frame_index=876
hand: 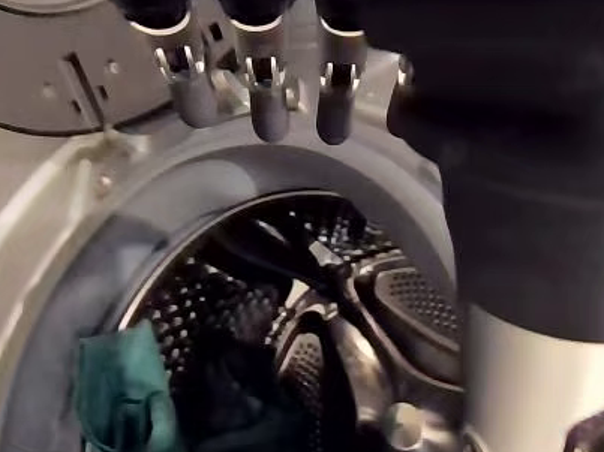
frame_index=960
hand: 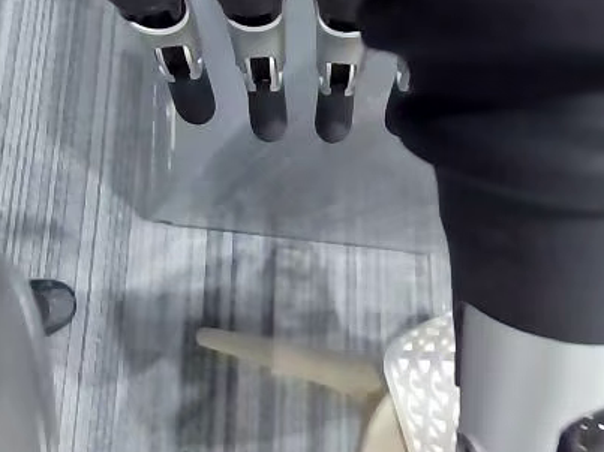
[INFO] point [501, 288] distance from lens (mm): 65
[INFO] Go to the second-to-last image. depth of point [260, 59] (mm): 148
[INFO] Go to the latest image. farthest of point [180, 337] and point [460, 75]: point [180, 337]
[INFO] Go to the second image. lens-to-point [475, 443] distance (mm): 87
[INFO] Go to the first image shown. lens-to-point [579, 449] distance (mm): 73
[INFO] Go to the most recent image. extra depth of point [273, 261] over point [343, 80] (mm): 529
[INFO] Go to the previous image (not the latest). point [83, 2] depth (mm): 308
